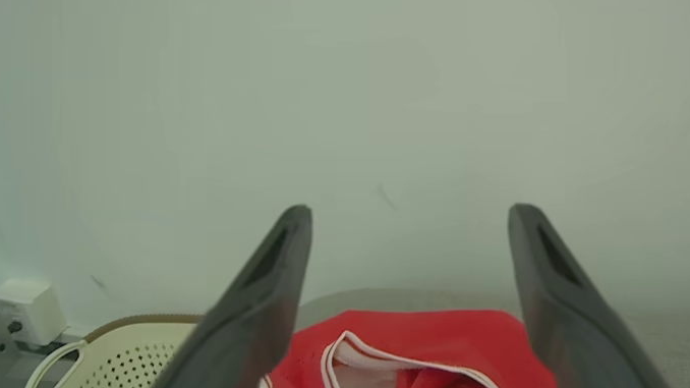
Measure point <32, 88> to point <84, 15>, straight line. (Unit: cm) 13.4 cm
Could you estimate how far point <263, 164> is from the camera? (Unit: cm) 56.8 cm
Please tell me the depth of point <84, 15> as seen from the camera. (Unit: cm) 56.6 cm
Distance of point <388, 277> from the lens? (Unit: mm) 577 mm
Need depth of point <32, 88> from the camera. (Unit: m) 0.633 m
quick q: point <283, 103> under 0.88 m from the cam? yes
